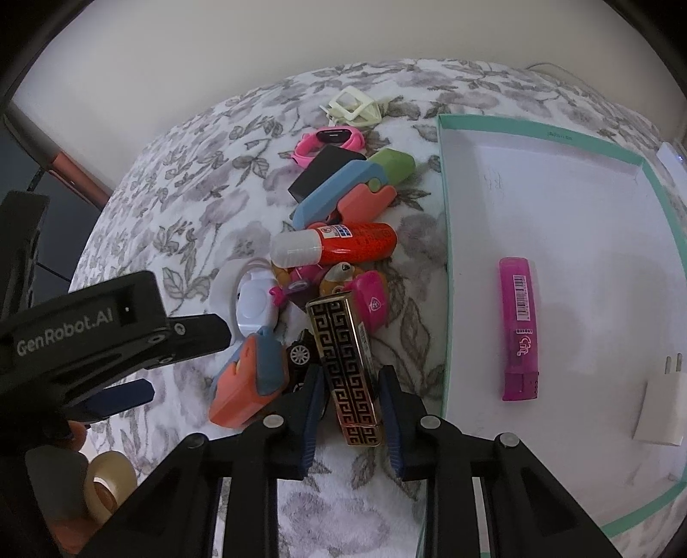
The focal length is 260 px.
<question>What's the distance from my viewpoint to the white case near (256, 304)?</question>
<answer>6.8 inches</answer>
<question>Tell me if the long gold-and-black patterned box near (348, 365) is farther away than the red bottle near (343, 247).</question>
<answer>no</answer>
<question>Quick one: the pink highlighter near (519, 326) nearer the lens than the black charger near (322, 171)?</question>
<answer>yes</answer>
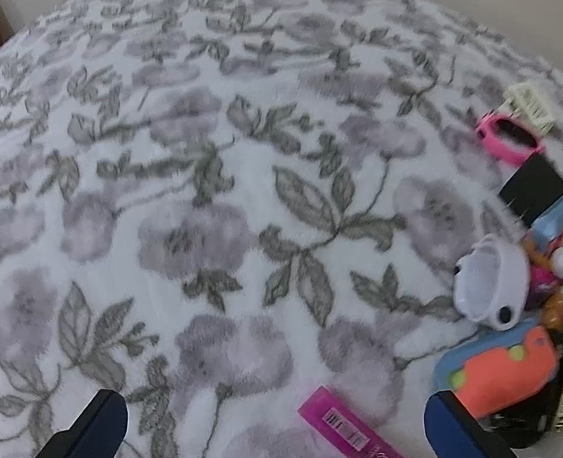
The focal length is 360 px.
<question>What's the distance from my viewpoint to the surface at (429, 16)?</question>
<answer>15.2 inches</answer>
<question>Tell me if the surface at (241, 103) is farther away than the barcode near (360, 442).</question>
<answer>yes</answer>
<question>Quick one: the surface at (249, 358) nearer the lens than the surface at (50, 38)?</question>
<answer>yes</answer>
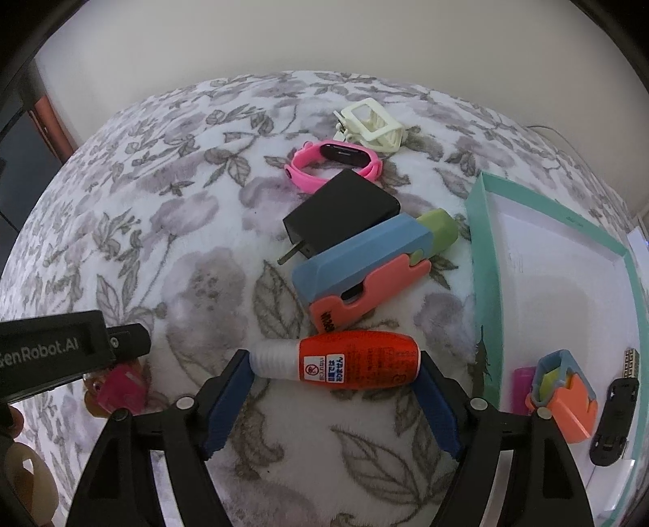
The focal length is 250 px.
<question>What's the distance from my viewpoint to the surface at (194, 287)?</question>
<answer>5.4 inches</answer>
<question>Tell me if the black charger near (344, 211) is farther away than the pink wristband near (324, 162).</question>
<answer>no</answer>
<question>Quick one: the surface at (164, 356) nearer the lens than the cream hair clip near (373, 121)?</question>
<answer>yes</answer>
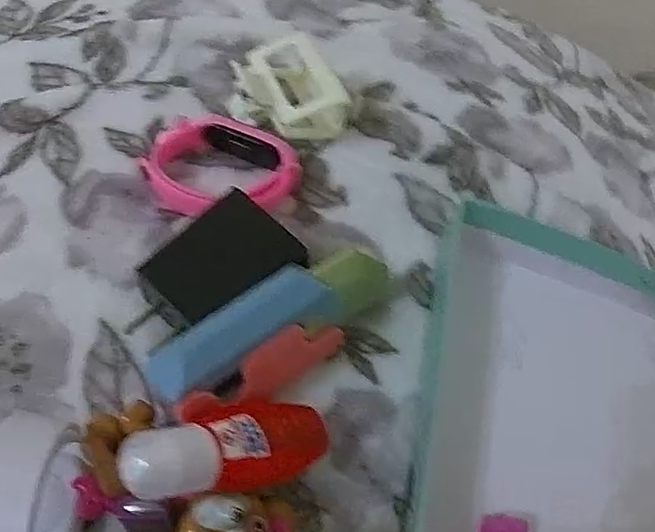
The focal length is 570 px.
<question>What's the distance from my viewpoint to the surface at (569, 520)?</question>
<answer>7.8 inches</answer>
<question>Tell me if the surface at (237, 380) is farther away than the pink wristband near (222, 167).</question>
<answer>no</answer>
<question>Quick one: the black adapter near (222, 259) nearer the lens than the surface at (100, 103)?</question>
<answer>yes</answer>
